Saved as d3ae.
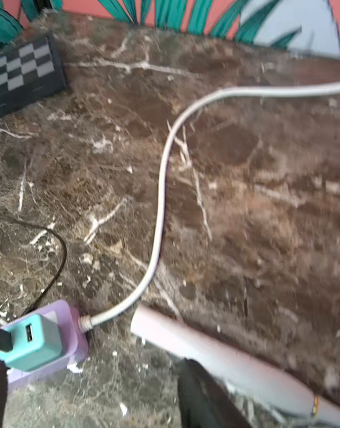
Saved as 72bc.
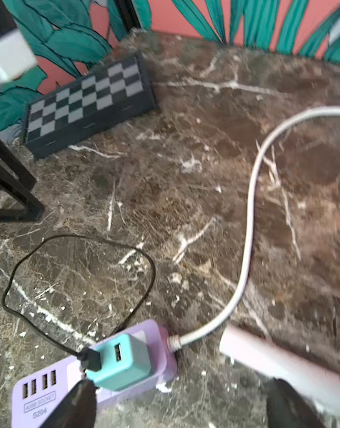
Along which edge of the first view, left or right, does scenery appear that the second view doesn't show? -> right
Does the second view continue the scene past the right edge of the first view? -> no
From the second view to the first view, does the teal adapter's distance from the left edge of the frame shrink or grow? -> shrink
